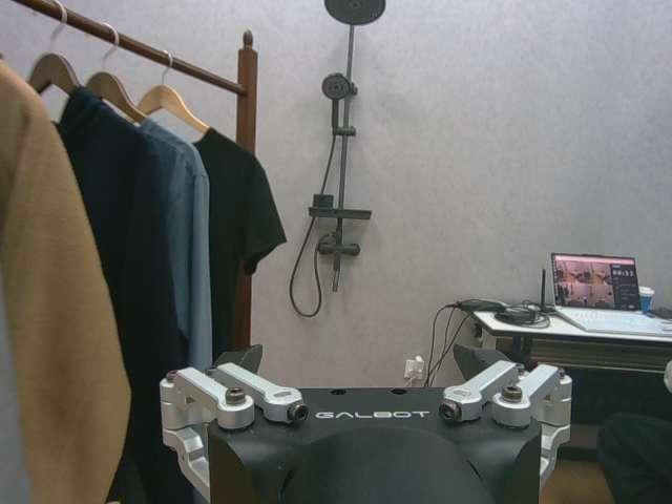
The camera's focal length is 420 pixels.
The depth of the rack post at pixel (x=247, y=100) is 104.9 cm.
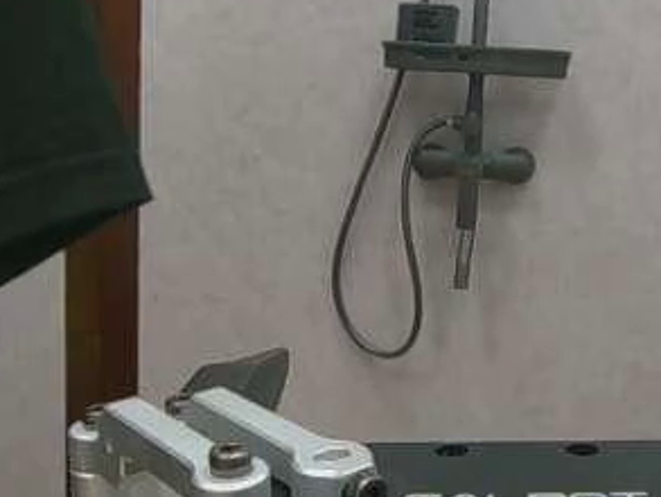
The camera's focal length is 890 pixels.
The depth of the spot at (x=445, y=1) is 137.2 cm.
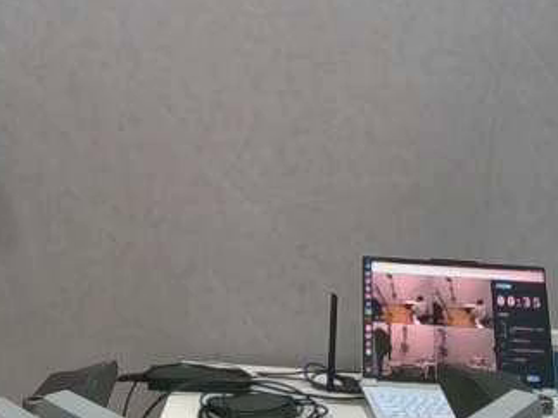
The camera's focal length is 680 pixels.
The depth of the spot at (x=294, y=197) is 141.6 cm.
